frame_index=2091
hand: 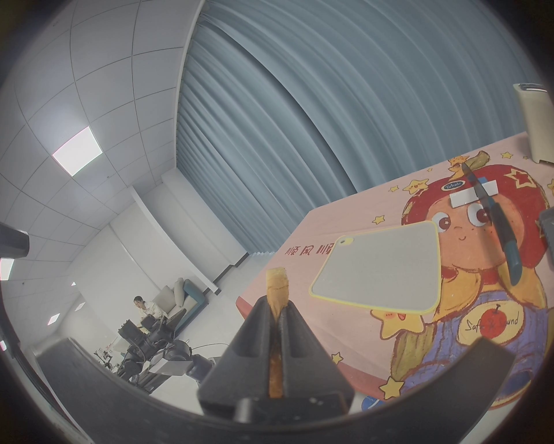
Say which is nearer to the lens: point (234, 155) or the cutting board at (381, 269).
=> Pretty sure it's the cutting board at (381, 269).
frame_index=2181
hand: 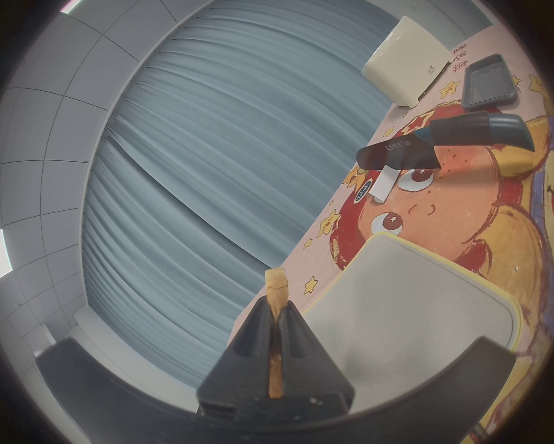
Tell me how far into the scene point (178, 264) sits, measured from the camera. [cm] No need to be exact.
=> Its depth is about 104 cm.
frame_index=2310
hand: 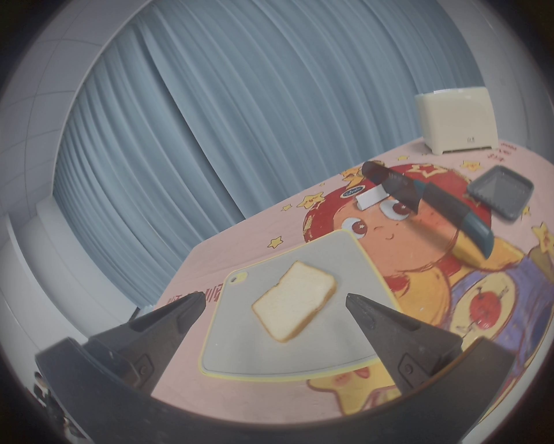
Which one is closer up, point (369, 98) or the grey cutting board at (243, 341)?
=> Closer: the grey cutting board at (243, 341)
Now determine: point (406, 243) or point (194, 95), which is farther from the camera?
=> I'd go with point (194, 95).
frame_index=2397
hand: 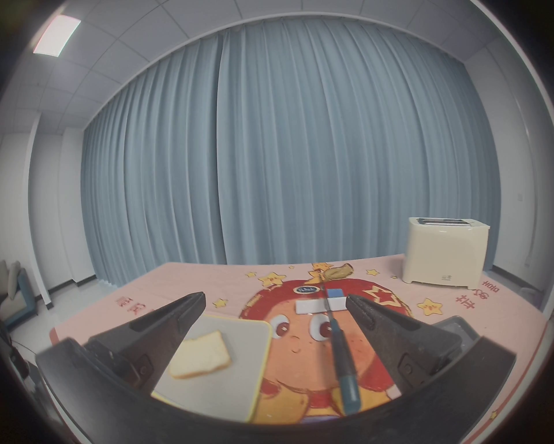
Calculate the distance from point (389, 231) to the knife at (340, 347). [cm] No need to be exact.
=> Straight line: 107 cm.
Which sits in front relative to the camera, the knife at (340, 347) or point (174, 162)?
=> That's the knife at (340, 347).
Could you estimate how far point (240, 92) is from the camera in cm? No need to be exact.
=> It's roughly 89 cm from the lens.
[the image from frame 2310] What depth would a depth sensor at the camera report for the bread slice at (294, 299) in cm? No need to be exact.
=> The camera is 17 cm from the bread slice at (294, 299).
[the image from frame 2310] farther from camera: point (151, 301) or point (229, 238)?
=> Point (151, 301) is further.
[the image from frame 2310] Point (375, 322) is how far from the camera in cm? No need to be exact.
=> 6 cm from the camera.
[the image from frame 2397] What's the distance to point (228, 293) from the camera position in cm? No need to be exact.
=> That's 37 cm.
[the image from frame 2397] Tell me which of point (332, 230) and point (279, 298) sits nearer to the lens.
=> Point (279, 298) is in front.
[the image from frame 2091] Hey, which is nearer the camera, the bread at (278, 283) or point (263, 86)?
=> It looks like the bread at (278, 283) is nearer.
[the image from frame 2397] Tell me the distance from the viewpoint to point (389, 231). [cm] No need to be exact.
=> It's about 92 cm away.
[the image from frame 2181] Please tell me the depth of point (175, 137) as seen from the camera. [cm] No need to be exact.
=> Maybe 87 cm.
